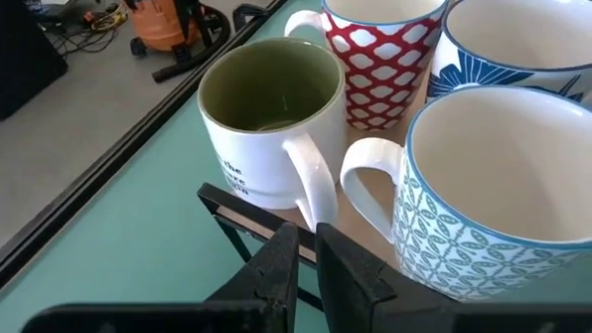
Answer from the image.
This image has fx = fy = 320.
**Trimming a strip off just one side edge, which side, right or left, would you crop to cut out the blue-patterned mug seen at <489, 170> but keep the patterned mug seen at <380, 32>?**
Right.

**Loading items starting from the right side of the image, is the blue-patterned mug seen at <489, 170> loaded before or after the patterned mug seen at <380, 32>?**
Before.

